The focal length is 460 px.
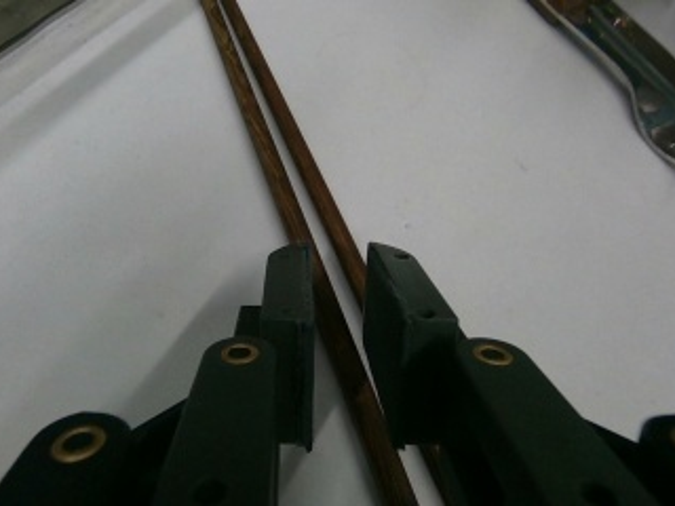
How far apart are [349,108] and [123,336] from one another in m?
0.10

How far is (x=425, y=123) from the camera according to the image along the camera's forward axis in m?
0.15

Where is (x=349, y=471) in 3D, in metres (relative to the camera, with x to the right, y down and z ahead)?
(0.002, 0.050, 0.105)

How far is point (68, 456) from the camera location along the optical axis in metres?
0.05

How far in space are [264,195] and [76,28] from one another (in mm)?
85

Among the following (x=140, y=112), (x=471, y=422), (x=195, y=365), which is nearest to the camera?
(x=471, y=422)

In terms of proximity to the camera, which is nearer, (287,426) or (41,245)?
(287,426)

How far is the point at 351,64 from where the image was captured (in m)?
0.16

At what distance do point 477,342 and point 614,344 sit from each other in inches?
3.34

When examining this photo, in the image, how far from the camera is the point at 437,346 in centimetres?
7.4

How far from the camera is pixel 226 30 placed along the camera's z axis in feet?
0.50

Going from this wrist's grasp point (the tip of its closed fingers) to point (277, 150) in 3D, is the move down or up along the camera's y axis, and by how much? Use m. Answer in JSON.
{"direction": "up", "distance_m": 0.037}

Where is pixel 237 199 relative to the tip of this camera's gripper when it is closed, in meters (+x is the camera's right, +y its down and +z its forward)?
(-0.029, -0.022, 0.015)

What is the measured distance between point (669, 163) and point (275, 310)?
16.5cm

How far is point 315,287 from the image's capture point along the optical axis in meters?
0.11

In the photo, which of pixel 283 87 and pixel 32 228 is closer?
pixel 32 228

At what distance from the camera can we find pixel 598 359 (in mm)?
132

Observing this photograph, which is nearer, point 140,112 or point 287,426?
point 287,426

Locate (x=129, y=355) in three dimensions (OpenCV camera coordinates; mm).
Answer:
(-50, 24, 104)

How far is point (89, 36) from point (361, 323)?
126mm

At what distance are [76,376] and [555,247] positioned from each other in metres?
0.14

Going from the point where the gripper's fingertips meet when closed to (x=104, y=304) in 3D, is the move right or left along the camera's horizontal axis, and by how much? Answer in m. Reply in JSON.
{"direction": "left", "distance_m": 0.058}

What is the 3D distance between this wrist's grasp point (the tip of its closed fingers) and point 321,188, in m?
0.03

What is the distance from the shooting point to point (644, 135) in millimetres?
173

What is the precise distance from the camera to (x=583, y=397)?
12.7 cm

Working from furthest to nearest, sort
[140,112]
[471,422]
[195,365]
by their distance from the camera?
[140,112]
[195,365]
[471,422]

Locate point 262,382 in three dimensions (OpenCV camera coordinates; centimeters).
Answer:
(-1.0, 1.8, 6.1)
